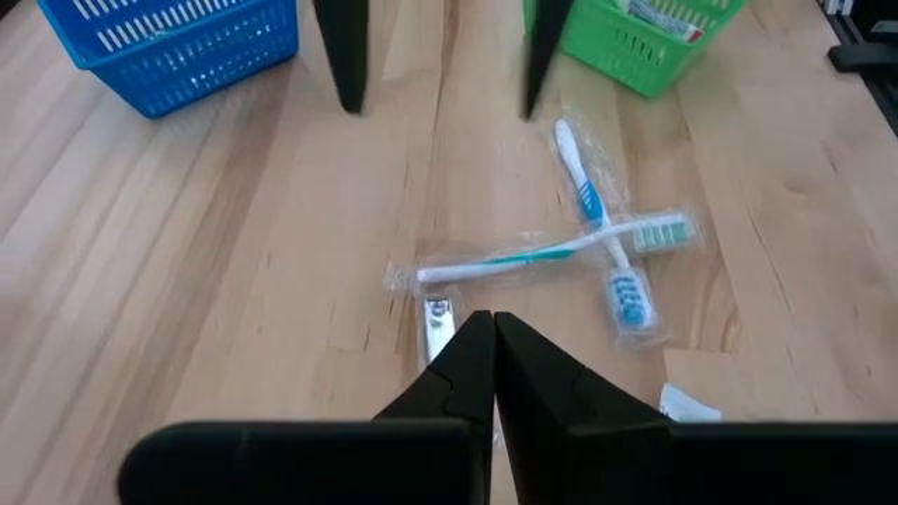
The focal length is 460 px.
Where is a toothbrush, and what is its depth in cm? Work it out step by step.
Position in the image: (660, 225)
Opposite edges: (417, 278), (689, 219)
Size in the image = √((689 − 417)² + (278 − 219)²) = 278 px
True size ≈ 16.1 cm
Depth = focal length × true size ÷ size in the image = 460 × 16.1 ÷ 278 = 26.6 cm
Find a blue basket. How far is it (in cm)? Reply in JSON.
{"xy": [166, 49], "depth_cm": 29.6}
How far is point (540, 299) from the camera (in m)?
0.258
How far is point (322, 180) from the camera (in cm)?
30.1
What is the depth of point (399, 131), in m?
0.325
